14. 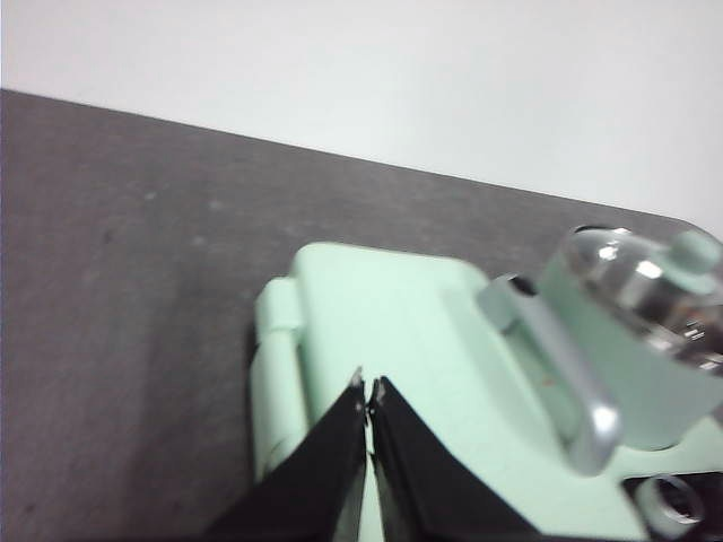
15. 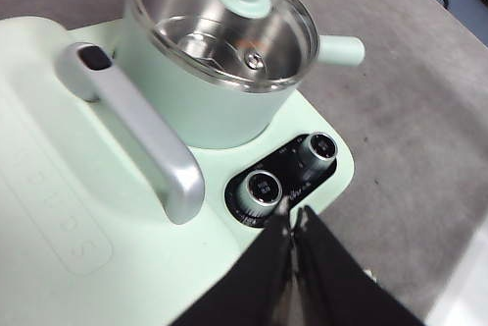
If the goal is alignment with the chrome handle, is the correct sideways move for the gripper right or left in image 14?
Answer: Right
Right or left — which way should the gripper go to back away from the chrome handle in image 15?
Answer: Right
